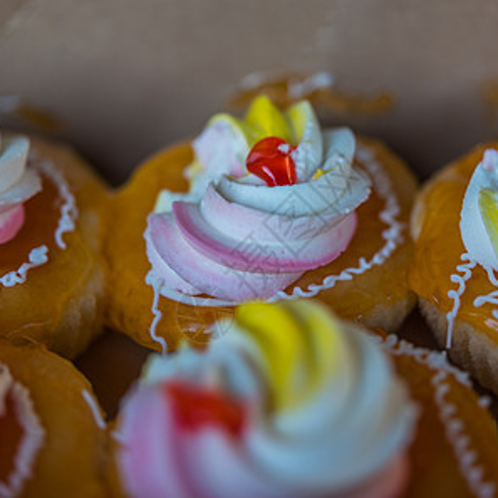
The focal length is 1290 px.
Question: How far does the red cherry located at (205, 408) sit from the cupcake located at (260, 227)?
Answer: about 6.7 centimeters

Question: For a 10 centimeters opening, is the white frosting swirl located at (257, 213) narrow enough?
Answer: yes

Question: What is the real-world size of the baked pastry crust located at (344, 295) at its longest?
Answer: about 7.1 centimeters

Question: who is bigger, the red cherry located at (205, 408) or the cupcake located at (260, 227)?
Answer: the cupcake

